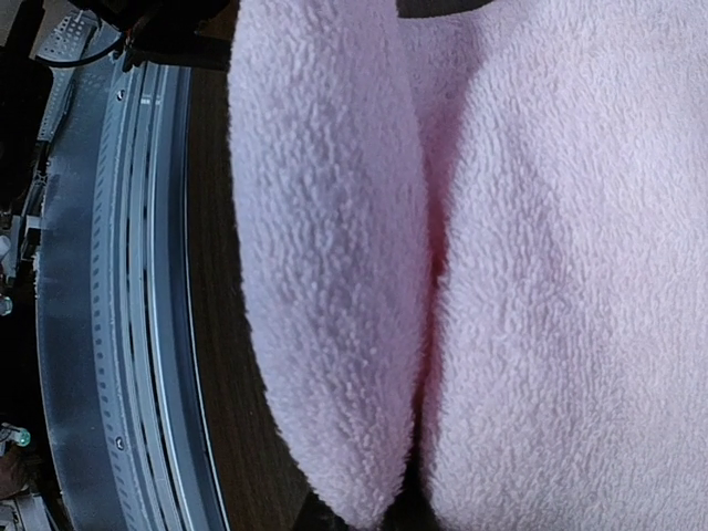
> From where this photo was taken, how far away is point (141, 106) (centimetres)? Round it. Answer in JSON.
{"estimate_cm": 23}
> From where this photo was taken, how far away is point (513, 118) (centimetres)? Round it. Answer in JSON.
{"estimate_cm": 7}
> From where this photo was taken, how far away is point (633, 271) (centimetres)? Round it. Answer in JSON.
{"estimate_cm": 6}
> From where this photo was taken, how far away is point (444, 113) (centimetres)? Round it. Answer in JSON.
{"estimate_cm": 8}
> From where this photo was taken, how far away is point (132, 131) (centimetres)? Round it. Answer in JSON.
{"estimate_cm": 23}
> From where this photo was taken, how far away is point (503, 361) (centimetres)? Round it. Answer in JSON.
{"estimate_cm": 7}
